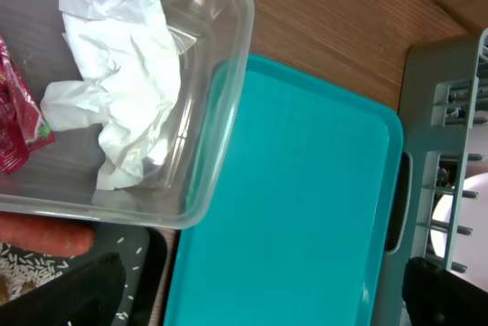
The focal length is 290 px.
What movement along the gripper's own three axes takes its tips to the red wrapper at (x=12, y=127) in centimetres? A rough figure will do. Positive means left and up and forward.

+19, +0, +13

